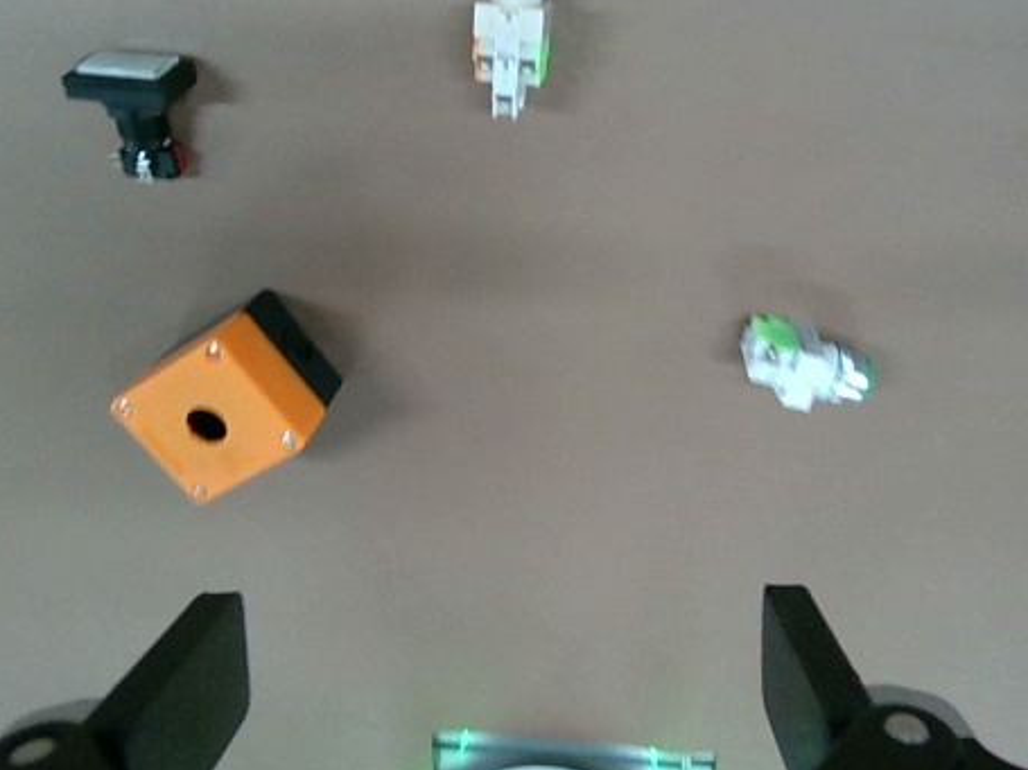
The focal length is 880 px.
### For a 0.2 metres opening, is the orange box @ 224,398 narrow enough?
yes

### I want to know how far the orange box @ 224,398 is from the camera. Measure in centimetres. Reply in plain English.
From the viewpoint of this photo, the orange box @ 224,398 is 43.4 centimetres away.

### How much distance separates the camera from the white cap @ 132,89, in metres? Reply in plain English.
In camera coordinates, the white cap @ 132,89 has a depth of 0.407 metres.

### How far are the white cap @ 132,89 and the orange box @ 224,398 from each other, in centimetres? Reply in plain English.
The real-world distance between the white cap @ 132,89 and the orange box @ 224,398 is approximately 15.4 centimetres.

